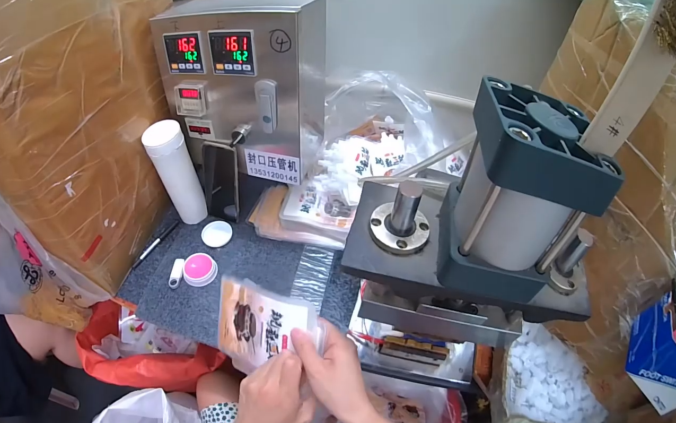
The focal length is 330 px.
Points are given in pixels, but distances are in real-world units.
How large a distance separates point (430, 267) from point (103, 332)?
2.429ft

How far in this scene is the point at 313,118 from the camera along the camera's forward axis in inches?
26.29

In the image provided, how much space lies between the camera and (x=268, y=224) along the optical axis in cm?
59.4

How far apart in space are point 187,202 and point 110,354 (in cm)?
40.8

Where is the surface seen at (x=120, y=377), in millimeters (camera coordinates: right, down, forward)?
(-447, 348, 504)

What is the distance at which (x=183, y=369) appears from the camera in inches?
20.98

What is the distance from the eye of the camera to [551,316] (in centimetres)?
23.4

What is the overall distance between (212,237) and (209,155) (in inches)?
6.09

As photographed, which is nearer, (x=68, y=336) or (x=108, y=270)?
(x=108, y=270)

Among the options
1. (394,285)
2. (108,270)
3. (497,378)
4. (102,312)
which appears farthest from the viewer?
(102,312)

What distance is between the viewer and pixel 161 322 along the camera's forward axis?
452 millimetres

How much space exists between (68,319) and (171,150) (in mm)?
390

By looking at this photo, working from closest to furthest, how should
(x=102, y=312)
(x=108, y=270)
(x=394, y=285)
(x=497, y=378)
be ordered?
1. (x=394, y=285)
2. (x=497, y=378)
3. (x=108, y=270)
4. (x=102, y=312)

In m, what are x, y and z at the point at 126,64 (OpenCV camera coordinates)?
(-0.300, -0.220, 0.367)

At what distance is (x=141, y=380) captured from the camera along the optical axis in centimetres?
51.6

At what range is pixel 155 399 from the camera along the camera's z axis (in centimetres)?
44.1

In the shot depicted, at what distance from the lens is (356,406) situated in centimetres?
26.9

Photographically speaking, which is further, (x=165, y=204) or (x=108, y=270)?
(x=165, y=204)

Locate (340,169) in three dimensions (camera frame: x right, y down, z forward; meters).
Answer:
(0.005, -0.080, 0.629)

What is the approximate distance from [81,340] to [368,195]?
26.53 inches

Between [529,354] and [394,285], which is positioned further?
[529,354]

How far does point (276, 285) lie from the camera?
0.525 metres

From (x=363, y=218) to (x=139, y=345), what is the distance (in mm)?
663
